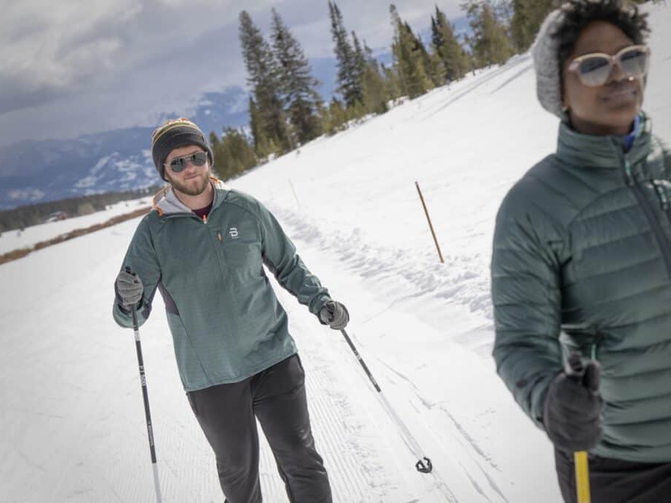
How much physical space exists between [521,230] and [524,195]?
11 centimetres

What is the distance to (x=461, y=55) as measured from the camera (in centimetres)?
5071

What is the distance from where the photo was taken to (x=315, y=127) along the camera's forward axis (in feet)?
166

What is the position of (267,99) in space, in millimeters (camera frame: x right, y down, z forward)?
(-7383, -16569, 51071)

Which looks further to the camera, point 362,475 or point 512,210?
point 362,475

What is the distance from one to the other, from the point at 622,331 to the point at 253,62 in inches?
2158

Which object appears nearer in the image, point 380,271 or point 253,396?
point 253,396

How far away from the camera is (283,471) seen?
2806mm

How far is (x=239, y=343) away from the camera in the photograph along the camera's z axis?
107 inches

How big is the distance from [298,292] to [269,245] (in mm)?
380

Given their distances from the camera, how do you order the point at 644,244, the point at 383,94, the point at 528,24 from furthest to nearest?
the point at 383,94, the point at 528,24, the point at 644,244

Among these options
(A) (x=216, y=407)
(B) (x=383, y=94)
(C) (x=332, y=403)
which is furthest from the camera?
(B) (x=383, y=94)

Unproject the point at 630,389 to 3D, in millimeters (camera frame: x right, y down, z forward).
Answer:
(843, 393, 1336)

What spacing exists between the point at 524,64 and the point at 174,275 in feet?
106

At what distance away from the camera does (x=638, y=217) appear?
4.28 ft

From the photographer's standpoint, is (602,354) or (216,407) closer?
(602,354)

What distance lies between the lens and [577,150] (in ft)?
4.44

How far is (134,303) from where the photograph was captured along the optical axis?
2807mm

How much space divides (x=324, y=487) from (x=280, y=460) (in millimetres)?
313

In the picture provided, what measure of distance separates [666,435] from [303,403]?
1.94 meters

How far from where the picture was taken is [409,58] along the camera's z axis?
48899 millimetres

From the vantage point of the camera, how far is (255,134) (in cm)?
6337

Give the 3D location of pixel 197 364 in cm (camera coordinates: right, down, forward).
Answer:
(-80, 66, 272)
